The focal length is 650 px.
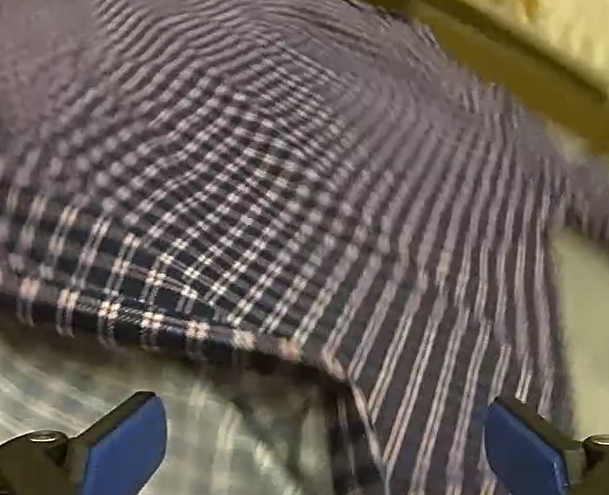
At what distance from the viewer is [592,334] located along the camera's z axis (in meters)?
0.332

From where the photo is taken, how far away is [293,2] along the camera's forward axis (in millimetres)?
578

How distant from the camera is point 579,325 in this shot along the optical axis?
1.098ft

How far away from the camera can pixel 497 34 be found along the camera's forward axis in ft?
4.826

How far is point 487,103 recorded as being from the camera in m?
0.567
